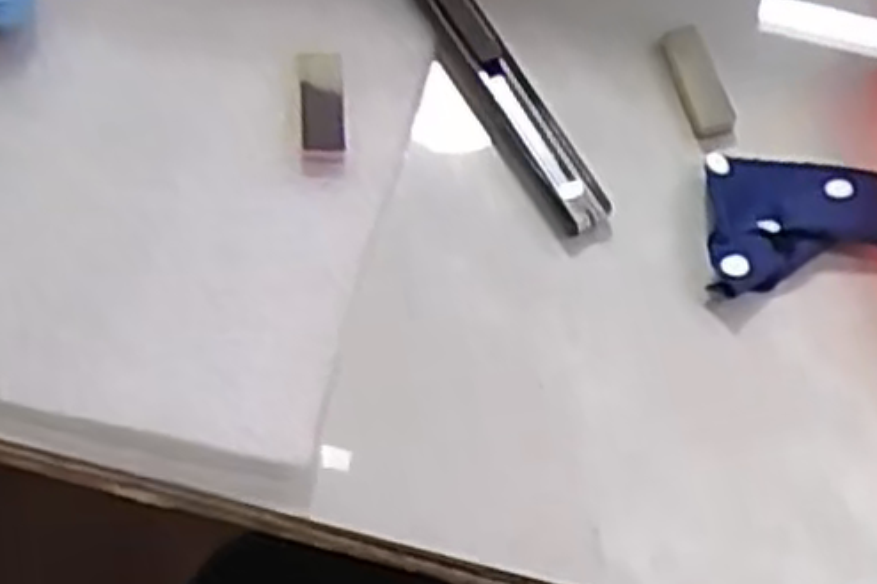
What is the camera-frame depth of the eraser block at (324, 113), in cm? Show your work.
Edges: (319, 53), (325, 173)
Real size parallel to the image plane ~ 3.7 cm
Size in pixels = sqrt((325 - 319)**2 + (173 - 53)**2) = 120 px
Focal length ~ 1220 px
Distance from the camera = focal length * real size / size in pixels = 1220 * 3.7 / 120 = 37.6 cm
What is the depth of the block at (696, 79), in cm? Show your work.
Edges: (673, 29), (723, 145)
Real size parallel to the image plane ~ 4.0 cm
Size in pixels = sqrt((723 - 673)**2 + (145 - 29)**2) = 126 px
Distance from the camera = focal length * real size / size in pixels = 1220 * 4.0 / 126 = 38.7 cm
